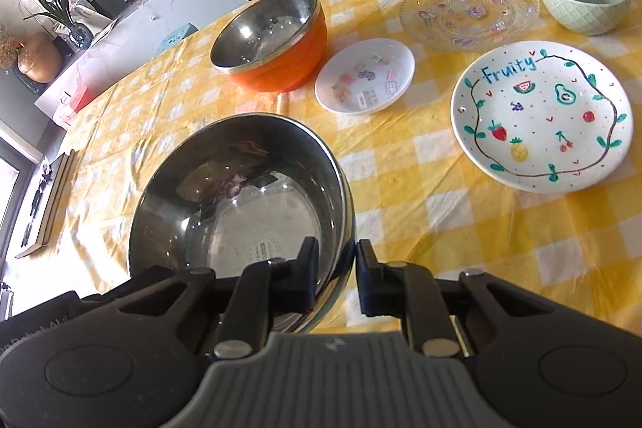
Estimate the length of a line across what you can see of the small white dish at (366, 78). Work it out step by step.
Physical span: about 9.3 cm
Opposite edges: (316, 98), (413, 57)
Apparent span = sqrt((413 - 316)^2 + (98 - 57)^2) = 105 px
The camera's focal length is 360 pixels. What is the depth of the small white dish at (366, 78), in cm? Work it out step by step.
Depth = focal length * physical span / apparent span = 360 * 9.3 / 105 = 31.9 cm
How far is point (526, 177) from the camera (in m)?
0.203
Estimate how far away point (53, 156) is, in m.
1.715
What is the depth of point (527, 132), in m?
0.223
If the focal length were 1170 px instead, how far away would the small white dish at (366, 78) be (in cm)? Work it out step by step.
Depth = focal length * physical span / apparent span = 1170 * 9.3 / 105 = 103.6 cm
